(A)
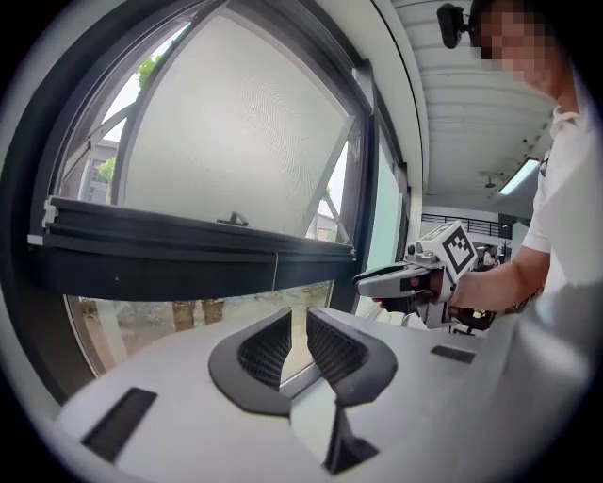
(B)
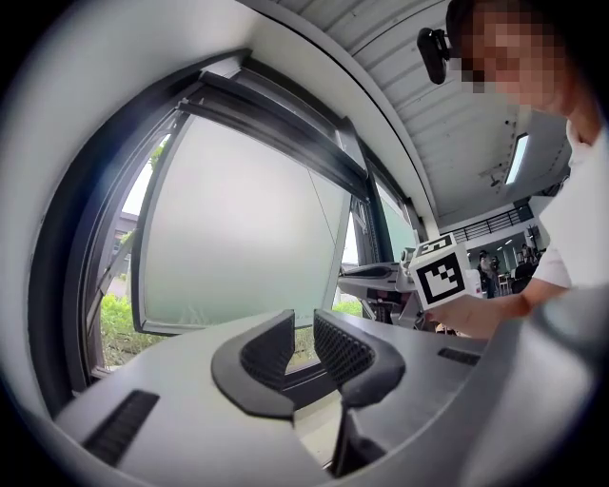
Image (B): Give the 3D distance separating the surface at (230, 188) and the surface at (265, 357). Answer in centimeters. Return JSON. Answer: {"result_cm": 50.4}
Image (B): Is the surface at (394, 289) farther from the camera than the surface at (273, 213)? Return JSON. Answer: {"result": false}
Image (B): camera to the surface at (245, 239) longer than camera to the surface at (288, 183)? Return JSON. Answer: {"result": false}
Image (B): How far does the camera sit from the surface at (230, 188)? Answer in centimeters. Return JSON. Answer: {"result_cm": 44.5}
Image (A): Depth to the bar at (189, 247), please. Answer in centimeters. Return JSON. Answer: {"result_cm": 17.4}
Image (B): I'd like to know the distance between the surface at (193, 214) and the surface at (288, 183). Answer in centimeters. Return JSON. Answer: {"result_cm": 37.8}
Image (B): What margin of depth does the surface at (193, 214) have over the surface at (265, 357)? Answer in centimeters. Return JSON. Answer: {"result_cm": 31.5}
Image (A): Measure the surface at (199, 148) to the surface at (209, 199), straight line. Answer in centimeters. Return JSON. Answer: {"result_cm": 17.4}
